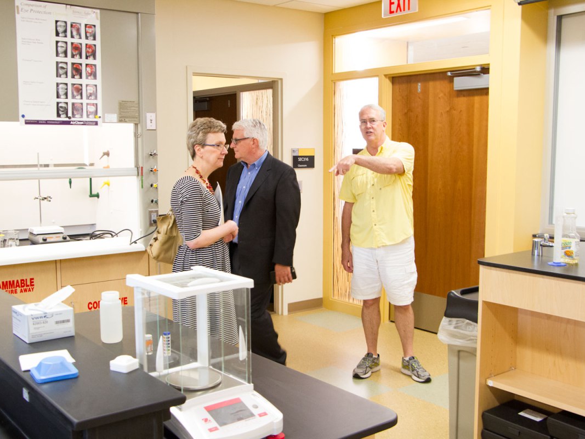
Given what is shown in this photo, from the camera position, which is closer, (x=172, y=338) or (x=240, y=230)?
(x=172, y=338)

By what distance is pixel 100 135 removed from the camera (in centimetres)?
447

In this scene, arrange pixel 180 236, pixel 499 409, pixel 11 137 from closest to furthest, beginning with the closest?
pixel 499 409 < pixel 180 236 < pixel 11 137

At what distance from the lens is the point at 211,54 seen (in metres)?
4.90

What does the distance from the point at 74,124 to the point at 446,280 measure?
292 centimetres

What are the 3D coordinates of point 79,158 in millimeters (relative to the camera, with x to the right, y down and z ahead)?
(-1519, -432, 4441)

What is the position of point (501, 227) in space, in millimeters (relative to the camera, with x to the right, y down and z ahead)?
(1411, 54, 4246)

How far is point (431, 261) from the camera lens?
491 centimetres

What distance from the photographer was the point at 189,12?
4752 mm

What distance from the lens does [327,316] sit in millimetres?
5444

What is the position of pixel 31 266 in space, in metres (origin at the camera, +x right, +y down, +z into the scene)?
(-1.60, 0.29, 3.80)

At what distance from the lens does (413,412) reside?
11.3ft

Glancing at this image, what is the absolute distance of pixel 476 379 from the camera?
2.81m

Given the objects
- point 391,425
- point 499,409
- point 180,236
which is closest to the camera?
point 391,425

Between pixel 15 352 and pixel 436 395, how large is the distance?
2.63 metres

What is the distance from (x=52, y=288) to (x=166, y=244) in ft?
3.76

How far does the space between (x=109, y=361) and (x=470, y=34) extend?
373 centimetres

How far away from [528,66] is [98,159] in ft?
9.89

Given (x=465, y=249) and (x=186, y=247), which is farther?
(x=465, y=249)

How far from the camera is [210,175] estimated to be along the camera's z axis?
6.14 m

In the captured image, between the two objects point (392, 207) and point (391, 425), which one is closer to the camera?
point (391, 425)

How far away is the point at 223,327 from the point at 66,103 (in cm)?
283

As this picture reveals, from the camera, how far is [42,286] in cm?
387
